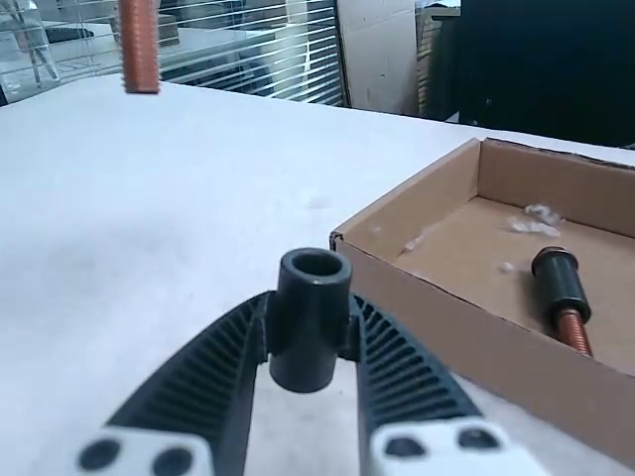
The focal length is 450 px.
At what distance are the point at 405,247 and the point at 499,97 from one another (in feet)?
1.78

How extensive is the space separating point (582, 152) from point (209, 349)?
38.7 cm

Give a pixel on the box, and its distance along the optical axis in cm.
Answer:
(561,295), 20.2 cm

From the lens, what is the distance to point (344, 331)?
12.1 cm

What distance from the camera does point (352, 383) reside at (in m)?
0.18

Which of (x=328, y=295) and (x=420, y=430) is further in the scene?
(x=328, y=295)

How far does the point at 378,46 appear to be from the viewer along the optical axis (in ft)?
4.52

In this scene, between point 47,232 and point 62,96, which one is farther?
point 62,96

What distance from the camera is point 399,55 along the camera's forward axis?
146.6 centimetres

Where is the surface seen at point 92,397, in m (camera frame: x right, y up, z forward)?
(-0.094, -0.065, 0.182)

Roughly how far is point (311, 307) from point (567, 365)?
0.10 metres

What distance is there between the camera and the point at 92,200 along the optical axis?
0.33 metres

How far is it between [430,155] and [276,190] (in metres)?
0.14

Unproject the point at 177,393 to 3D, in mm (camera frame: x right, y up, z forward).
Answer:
(-29, -30, 88)

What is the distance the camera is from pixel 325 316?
0.12m

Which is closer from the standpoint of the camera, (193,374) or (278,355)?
(193,374)

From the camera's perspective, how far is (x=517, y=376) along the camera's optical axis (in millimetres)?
169

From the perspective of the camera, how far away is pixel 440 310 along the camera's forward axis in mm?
182
